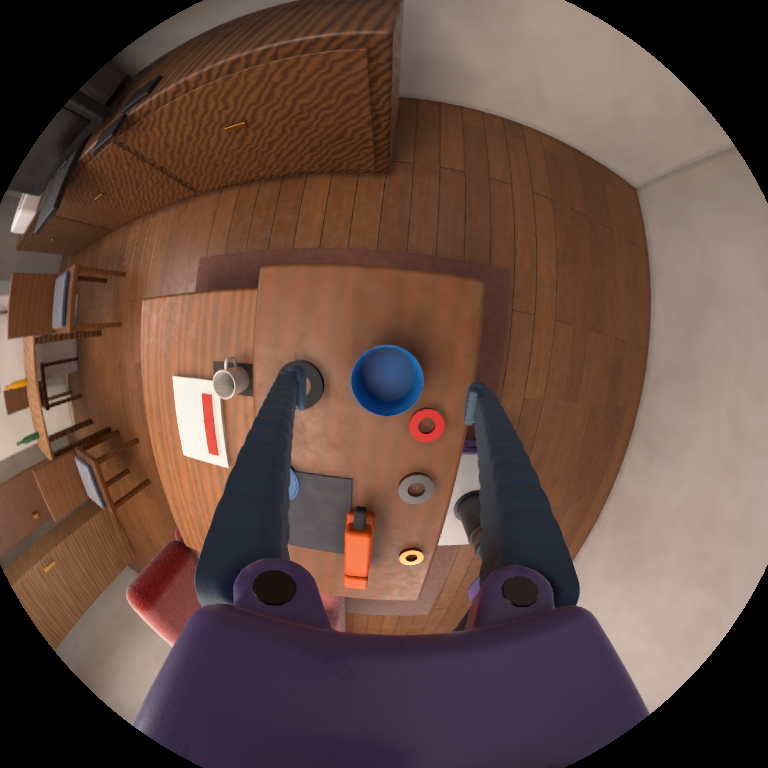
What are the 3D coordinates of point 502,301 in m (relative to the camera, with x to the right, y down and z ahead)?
(0.584, -0.407, 1.125)

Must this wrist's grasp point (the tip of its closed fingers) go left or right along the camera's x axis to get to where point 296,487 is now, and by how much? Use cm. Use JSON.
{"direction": "left", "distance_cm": 17.4}

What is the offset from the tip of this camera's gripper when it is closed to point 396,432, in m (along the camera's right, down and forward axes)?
(0.019, 0.074, 0.134)

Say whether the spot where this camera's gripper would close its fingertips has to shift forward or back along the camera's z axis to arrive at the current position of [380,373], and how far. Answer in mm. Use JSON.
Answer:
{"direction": "forward", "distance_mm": 113}

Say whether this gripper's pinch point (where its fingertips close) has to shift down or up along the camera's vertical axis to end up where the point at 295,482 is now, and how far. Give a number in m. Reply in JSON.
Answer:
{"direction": "down", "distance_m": 0.181}

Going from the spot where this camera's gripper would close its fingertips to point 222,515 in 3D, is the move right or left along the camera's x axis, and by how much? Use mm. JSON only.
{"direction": "left", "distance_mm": 51}

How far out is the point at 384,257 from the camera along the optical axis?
1.09 metres

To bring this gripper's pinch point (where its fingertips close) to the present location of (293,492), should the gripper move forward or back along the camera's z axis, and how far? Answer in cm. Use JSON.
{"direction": "forward", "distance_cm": 15.4}

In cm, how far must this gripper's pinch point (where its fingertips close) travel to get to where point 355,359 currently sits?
13.1

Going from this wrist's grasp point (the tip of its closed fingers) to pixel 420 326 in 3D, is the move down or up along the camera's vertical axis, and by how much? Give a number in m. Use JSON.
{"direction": "up", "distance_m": 0.103}

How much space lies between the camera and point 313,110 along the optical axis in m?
0.51

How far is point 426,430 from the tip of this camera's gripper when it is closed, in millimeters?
167

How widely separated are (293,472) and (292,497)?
2.45 inches

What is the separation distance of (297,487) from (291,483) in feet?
0.05

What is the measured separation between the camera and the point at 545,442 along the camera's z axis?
1.28m

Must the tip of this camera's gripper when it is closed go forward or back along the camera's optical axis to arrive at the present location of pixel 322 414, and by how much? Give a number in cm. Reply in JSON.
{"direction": "forward", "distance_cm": 12.9}

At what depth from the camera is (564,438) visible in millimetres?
1273

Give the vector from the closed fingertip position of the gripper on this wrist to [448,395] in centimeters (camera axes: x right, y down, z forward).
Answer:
(10.6, 0.9, 12.1)

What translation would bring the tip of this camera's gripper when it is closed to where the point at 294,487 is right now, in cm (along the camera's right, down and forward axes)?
(-17.9, 19.3, 15.1)

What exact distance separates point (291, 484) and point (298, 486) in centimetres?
1.5
